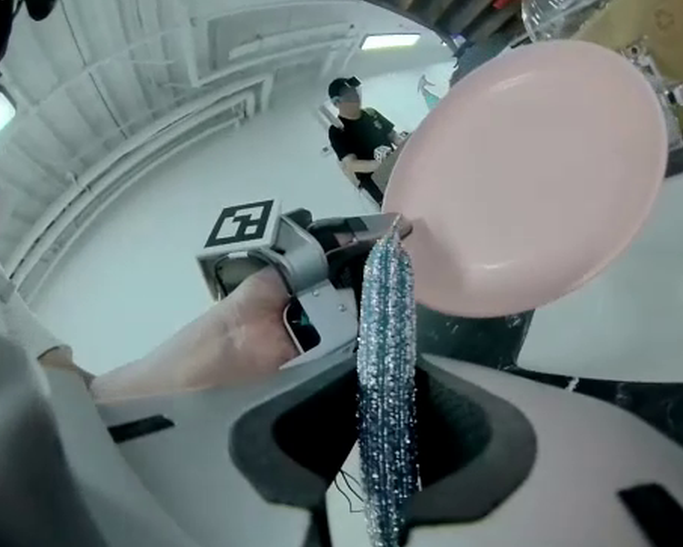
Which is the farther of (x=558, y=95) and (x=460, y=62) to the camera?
(x=460, y=62)

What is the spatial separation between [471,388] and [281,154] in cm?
240.1

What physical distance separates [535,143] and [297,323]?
0.757 ft

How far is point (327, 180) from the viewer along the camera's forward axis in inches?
85.01

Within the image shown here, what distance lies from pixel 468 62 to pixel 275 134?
1.87 meters

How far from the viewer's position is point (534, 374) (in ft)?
0.49

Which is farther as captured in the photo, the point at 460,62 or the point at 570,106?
the point at 460,62

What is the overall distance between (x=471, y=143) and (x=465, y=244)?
0.10 meters

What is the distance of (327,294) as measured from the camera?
16.6 centimetres

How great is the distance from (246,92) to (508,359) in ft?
8.12

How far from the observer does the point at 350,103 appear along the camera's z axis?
132.0 centimetres

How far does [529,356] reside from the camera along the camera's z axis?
6.55 inches

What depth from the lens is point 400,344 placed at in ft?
0.28

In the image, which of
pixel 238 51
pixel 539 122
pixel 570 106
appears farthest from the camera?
pixel 238 51

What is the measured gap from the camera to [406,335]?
87 millimetres

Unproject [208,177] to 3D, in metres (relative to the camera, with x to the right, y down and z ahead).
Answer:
(-1.223, -0.815, 1.871)

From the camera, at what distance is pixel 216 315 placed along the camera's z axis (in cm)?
15.9

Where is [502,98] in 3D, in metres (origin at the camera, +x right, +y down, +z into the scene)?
(0.141, -0.159, 0.136)

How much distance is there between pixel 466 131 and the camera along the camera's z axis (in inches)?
7.10

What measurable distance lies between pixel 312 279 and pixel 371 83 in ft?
10.55

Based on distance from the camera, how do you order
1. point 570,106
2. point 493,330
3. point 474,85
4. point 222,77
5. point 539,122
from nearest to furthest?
point 570,106
point 539,122
point 474,85
point 493,330
point 222,77

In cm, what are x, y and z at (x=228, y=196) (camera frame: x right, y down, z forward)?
(-101.7, -64.3, 191.0)

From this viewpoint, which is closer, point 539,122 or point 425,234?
point 539,122
